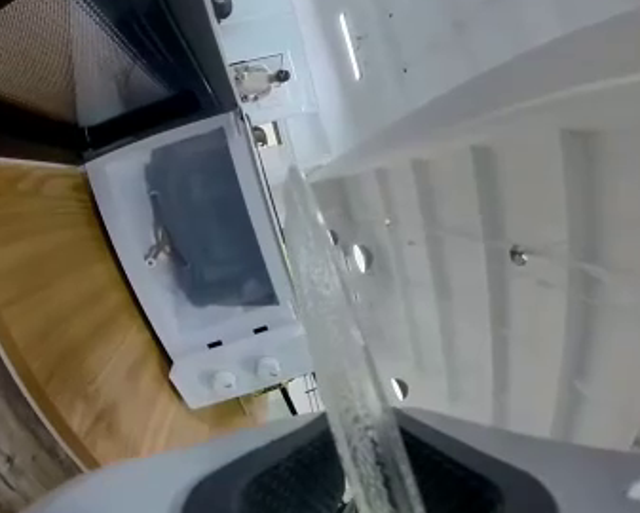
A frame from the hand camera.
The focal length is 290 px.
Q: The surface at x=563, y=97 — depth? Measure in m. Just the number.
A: 0.85
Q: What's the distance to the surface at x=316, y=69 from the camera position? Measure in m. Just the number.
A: 4.48
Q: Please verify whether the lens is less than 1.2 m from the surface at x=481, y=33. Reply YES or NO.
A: NO
